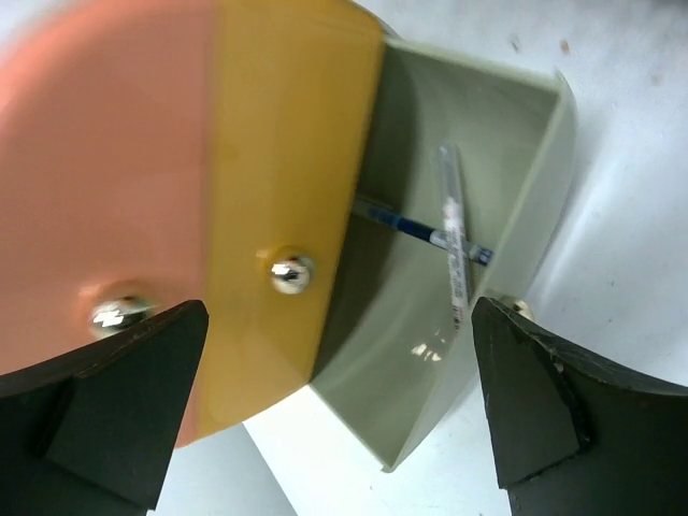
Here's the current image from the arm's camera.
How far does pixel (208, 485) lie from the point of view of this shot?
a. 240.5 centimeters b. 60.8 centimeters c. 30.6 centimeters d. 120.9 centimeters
b
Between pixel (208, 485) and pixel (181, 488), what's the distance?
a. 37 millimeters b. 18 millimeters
a
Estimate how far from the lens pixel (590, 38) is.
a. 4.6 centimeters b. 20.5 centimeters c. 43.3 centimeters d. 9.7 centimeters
b
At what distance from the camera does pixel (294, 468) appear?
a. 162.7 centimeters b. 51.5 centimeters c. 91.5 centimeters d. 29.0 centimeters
b
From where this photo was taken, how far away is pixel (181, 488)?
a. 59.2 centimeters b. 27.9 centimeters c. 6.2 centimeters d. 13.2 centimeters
a
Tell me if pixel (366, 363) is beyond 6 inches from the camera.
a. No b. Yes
b
